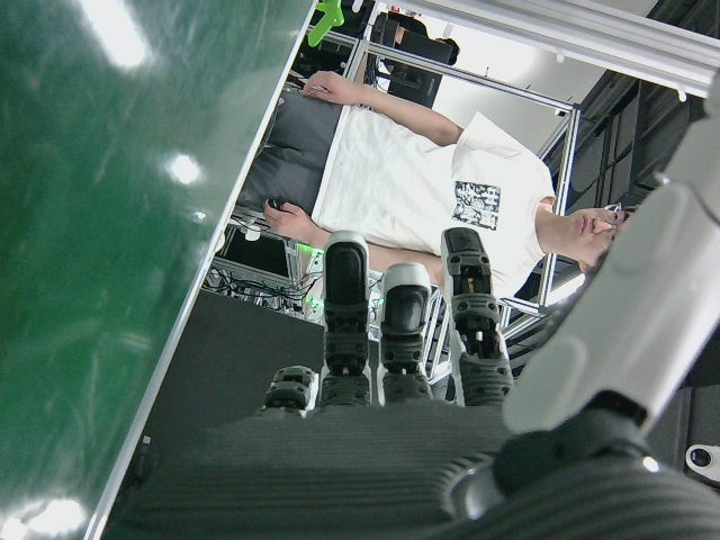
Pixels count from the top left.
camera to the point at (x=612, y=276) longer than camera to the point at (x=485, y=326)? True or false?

False

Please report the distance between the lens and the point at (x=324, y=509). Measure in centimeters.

It's about 8.5 cm away.

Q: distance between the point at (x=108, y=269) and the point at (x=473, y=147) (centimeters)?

I'd say 128.9 cm.

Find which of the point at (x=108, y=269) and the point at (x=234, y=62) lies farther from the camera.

The point at (x=234, y=62) is the farther one.

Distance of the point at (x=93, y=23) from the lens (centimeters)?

11.4 cm or so.

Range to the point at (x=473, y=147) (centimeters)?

Depth: 135.3 cm.

